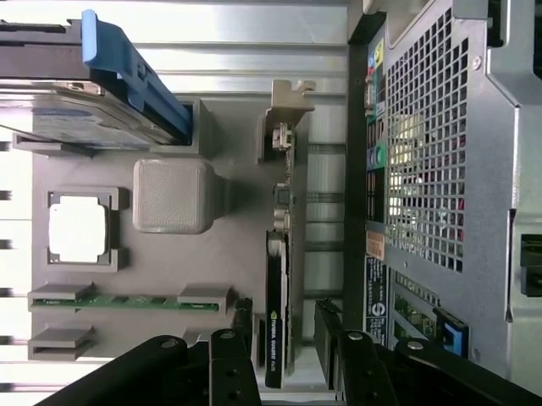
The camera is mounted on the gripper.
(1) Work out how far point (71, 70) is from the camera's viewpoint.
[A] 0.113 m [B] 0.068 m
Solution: A
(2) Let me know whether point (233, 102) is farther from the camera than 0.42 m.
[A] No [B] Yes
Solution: A
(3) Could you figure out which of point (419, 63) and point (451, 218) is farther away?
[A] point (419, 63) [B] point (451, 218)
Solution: A
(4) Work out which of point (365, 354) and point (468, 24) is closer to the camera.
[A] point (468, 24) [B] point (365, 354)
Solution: B
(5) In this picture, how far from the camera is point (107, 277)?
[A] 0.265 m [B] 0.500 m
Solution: A
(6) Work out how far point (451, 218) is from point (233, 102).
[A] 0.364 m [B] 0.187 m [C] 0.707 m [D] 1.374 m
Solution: B
